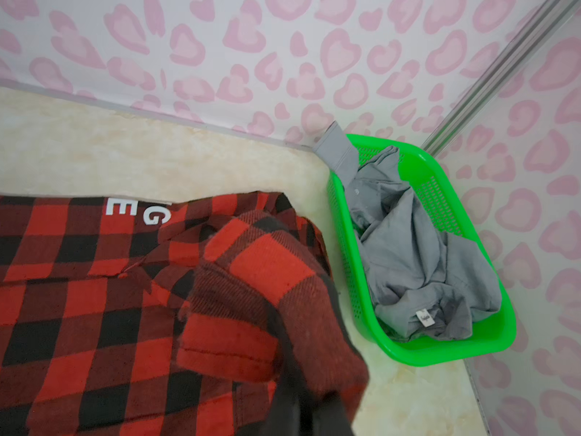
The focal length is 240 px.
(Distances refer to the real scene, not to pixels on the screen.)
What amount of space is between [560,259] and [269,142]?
0.539 meters

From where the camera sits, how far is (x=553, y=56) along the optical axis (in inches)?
14.84

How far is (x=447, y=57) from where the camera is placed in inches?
17.21

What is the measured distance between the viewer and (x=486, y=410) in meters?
0.412

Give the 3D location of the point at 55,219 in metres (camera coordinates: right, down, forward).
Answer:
(-0.310, 0.002, 0.342)

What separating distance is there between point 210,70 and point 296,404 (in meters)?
0.516

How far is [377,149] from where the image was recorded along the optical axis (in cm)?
49.4

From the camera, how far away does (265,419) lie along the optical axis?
6.1cm

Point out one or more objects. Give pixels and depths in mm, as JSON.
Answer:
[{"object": "green basket", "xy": [449, 354], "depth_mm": 296}, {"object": "grey shirt", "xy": [411, 256], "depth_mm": 427}]

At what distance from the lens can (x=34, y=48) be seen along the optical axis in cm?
43.2

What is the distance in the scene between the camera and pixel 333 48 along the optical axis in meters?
0.428

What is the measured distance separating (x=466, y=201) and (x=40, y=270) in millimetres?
711

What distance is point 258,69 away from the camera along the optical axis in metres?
0.458

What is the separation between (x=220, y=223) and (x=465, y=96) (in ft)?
1.792

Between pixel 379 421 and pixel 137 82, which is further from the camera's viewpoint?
pixel 137 82

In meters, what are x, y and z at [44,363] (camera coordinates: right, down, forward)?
(-0.264, 0.146, 0.277)

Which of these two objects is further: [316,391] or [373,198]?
[373,198]
